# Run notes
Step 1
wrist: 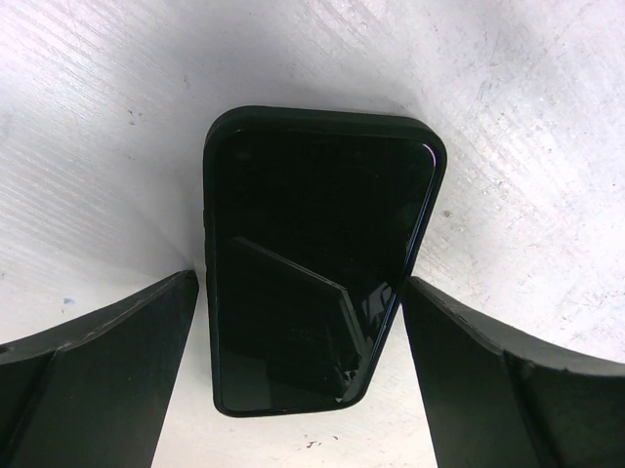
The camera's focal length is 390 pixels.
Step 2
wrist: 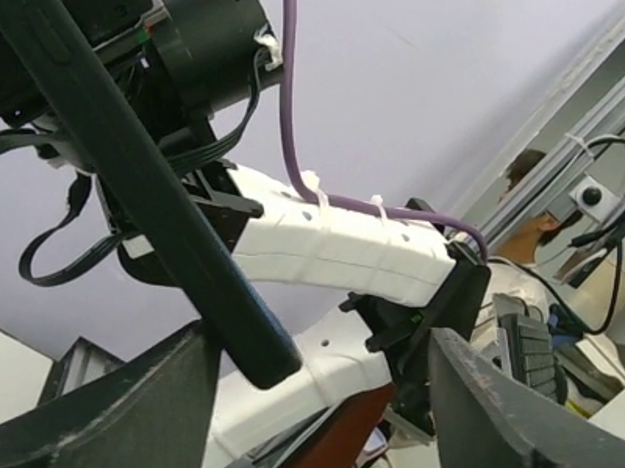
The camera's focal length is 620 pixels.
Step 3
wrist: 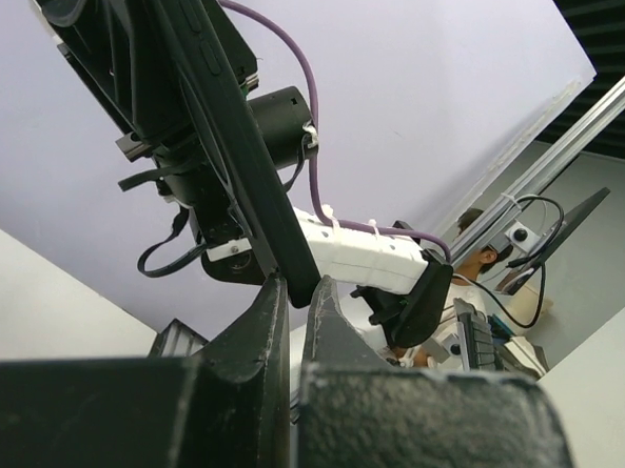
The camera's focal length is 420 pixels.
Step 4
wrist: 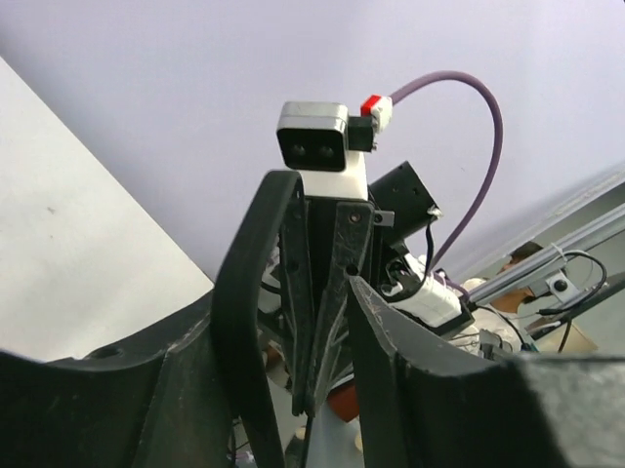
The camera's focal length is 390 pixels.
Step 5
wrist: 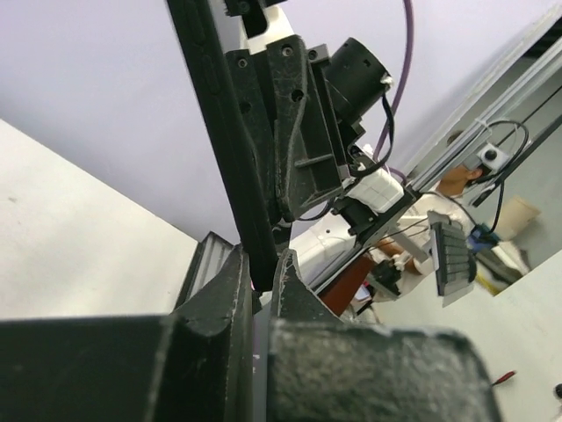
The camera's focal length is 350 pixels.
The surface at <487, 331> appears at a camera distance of 2.201 meters.
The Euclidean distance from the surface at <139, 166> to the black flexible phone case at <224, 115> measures 0.743 meters.
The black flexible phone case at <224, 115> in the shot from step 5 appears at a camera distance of 0.108 meters.
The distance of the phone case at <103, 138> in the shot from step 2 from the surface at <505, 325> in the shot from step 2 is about 0.623 meters.
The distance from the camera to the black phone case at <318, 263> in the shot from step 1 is 0.139 meters.
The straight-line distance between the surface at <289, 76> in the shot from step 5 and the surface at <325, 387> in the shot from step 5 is 0.196 meters.
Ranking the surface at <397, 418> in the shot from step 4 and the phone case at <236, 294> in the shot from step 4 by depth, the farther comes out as the phone case at <236, 294> in the shot from step 4.
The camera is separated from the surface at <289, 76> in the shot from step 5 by 0.201 meters.
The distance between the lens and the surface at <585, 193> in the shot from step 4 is 0.791 meters.
